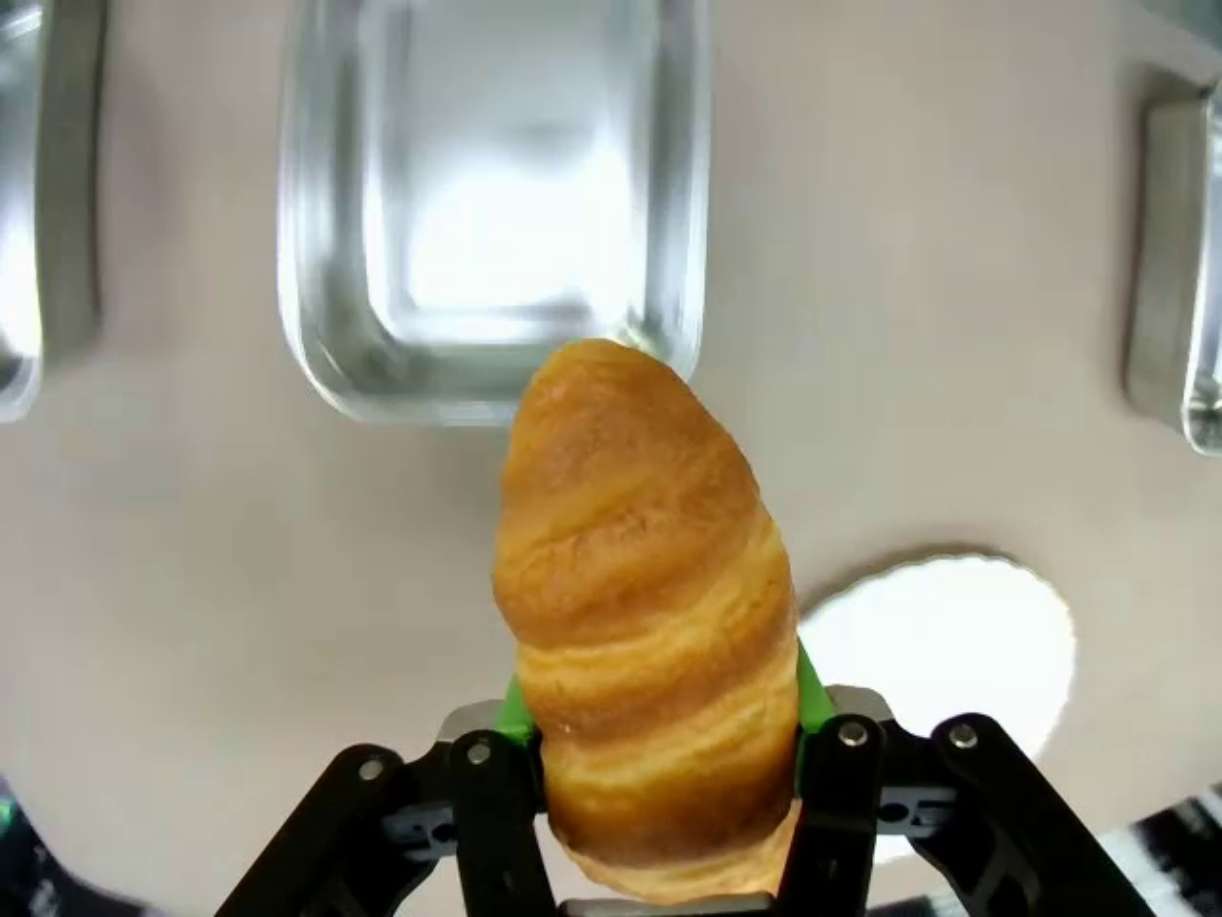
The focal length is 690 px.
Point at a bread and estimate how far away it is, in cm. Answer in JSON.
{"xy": [642, 587], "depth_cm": 9.9}
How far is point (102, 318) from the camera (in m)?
0.237
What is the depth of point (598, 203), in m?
0.242
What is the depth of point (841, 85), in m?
0.235
